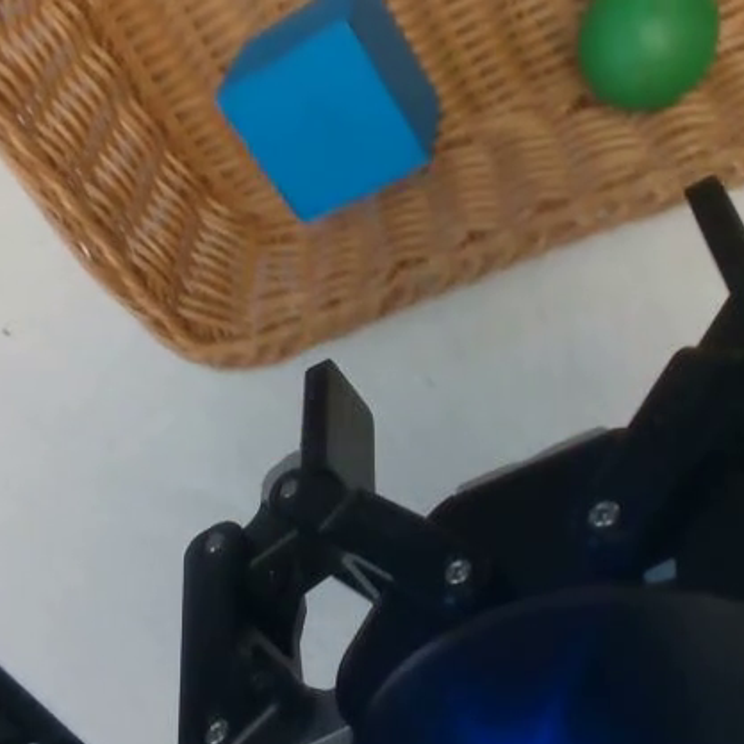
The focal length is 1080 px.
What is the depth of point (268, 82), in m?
0.33
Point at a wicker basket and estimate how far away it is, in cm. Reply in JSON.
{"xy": [132, 195], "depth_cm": 39.0}
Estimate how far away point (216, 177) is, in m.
0.41
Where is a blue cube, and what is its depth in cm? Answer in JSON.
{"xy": [330, 107], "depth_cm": 33.1}
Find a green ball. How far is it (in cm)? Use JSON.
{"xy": [646, 47], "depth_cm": 32.1}
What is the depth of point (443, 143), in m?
0.39
